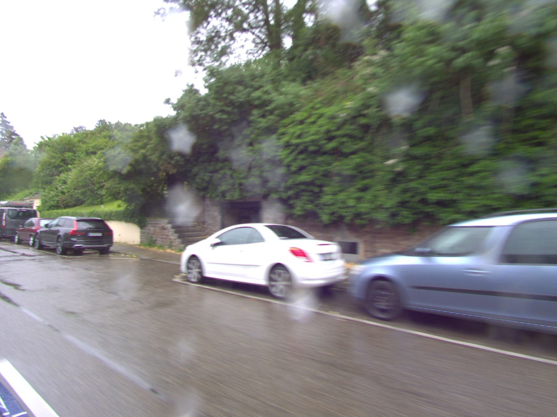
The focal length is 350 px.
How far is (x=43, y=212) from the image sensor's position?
26670 mm

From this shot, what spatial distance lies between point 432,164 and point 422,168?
258mm

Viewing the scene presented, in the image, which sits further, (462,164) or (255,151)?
(255,151)

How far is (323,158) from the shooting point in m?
10.6

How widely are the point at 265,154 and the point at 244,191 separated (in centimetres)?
174

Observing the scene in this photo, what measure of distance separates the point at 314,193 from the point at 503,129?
504 cm

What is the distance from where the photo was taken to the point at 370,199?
9982mm

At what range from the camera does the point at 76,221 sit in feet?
74.4

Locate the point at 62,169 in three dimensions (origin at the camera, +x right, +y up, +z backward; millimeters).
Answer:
(-22832, 4049, -36800)

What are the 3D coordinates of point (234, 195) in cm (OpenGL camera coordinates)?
(-170, 49, -1364)

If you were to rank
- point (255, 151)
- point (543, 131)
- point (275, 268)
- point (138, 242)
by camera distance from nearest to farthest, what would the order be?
1. point (275, 268)
2. point (543, 131)
3. point (255, 151)
4. point (138, 242)

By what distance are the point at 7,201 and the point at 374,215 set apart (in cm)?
5038

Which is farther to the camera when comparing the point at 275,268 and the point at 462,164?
the point at 462,164

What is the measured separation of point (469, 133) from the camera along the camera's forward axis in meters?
7.91

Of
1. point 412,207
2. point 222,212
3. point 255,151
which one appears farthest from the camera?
point 222,212

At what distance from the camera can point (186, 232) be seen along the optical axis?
1619 centimetres

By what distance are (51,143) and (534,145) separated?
140ft

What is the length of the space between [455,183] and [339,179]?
10.0 feet

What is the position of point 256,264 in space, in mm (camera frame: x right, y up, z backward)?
(-430, -1045, -6752)

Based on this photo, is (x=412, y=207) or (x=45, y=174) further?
(x=45, y=174)

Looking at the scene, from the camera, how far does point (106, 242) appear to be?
1424cm

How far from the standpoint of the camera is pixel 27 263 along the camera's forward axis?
1413 cm

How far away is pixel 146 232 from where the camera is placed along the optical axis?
16426mm
